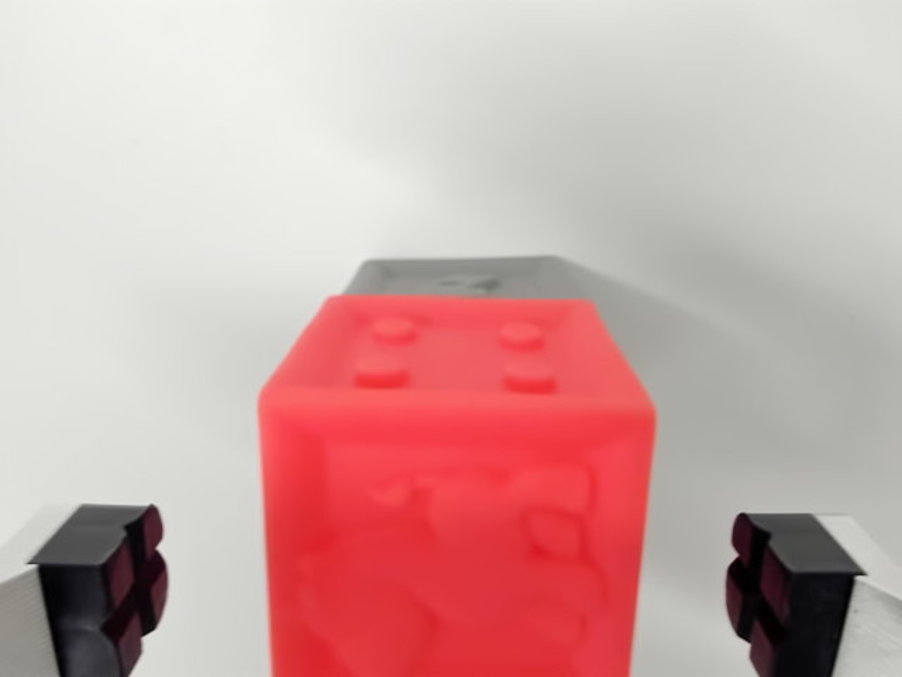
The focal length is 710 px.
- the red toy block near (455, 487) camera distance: 4 inches
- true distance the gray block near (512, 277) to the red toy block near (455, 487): 4 inches
